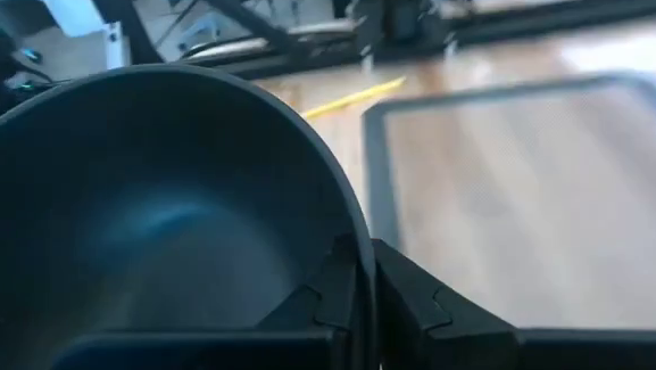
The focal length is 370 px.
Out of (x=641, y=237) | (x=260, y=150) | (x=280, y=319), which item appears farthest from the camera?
(x=641, y=237)

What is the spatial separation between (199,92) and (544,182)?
10.92 inches

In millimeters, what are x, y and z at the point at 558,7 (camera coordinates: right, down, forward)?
(308, -237, 494)

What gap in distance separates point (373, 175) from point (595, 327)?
19.1 centimetres

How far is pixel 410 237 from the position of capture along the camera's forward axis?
0.277 metres

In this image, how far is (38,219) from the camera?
136mm

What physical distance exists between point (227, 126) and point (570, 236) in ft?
0.806

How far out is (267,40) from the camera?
0.487 meters

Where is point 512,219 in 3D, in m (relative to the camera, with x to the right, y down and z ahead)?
(0.137, 0.025, 0.274)

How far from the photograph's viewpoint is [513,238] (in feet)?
0.857

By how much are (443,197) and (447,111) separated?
12.8cm

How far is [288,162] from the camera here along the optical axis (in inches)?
4.82

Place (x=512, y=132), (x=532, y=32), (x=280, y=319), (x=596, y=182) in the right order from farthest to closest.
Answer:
(x=532, y=32) > (x=512, y=132) > (x=596, y=182) > (x=280, y=319)

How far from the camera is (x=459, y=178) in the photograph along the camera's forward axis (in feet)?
1.029

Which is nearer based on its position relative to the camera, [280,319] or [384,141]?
[280,319]

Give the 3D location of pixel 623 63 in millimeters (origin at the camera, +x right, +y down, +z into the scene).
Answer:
(318, -131, 398)

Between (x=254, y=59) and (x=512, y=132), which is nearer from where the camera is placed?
(x=512, y=132)

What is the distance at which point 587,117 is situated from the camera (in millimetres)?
342

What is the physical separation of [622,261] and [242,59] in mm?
492

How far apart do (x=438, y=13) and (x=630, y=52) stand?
0.218 m

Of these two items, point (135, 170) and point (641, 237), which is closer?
point (135, 170)

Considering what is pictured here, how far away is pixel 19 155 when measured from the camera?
125 mm

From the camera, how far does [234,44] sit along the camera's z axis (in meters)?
0.583
